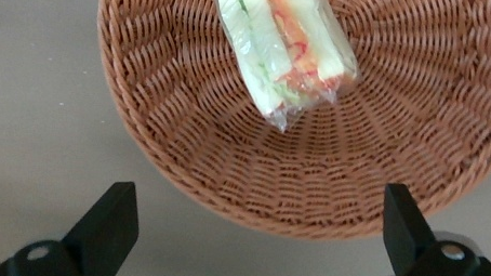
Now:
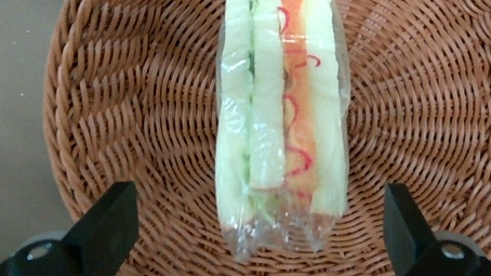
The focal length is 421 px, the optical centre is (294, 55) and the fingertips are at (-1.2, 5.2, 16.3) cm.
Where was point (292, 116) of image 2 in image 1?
[282, 24]
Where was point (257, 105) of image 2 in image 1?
[255, 28]
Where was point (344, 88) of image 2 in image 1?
out of view
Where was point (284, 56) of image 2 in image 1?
out of view
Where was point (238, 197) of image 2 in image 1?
[265, 90]
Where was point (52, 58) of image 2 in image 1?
[109, 75]
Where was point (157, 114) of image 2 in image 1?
[204, 89]
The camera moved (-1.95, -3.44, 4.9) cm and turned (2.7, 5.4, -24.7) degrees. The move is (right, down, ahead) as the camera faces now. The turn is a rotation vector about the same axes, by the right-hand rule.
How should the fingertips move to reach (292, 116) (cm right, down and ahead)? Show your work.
Match in image 1: (282, 24)
Lens distortion: small
Without the rotation = (282, 24) rotated by (-2.7, -5.4, 24.7) degrees = (253, 33)
Disparity in y = 33 − 116 = -83 px
Pixels from centre = 33 − 55 = -22 px
Depth = (focal length × move down − pixels from centre × move ahead) ÷ disparity = (421 × (-3.44) − (-22) × 4.9) ÷ (-83) = (-1448.24 − (-107.8)) ÷ (-83) = -1340.44 ÷ (-83) = 16.1 cm
Right of the camera = (x − centre x) × depth ÷ focal length = (292 − 294) × 16.1 ÷ 421 = -0.1 cm
Down from the camera = (y − centre y) × depth ÷ focal length = (116 − 55) × 16.1 ÷ 421 = 2.3 cm
Offset = (right, down, depth) − fingertips = (-0.1, 2.3, 16.1) − (-1.2, 5.2, 16.3) = (1.1, -2.9, -0.2) cm
Between the fingers? no
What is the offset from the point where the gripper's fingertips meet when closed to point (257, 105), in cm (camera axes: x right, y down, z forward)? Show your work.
Match in image 1: (255, 28)
Lens distortion: small
Without the rotation = (255, 28) rotated by (-2.7, -5.4, 24.7) degrees = (227, 25)
Disparity in y = 25 − 105 = -80 px
Pixels from centre = 25 − 55 = -30 px
Depth = (focal length × move down − pixels from centre × move ahead) ÷ disparity = (421 × (-3.44) − (-30) × 4.9) ÷ (-80) = (-1448.24 − (-147)) ÷ (-80) = -1301.24 ÷ (-80) = 16.3 cm
Right of the camera = (x − centre x) × depth ÷ focal length = (257 − 294) × 16.3 ÷ 421 = -1.4 cm
Down from the camera = (y − centre y) × depth ÷ focal length = (105 − 55) × 16.3 ÷ 421 = 1.9 cm
Offset = (right, down, depth) − fingertips = (-1.4, 1.9, 16.3) − (-1.2, 5.2, 16.3) = (-0.2, -3.3, 0.0) cm
Between the fingers? no
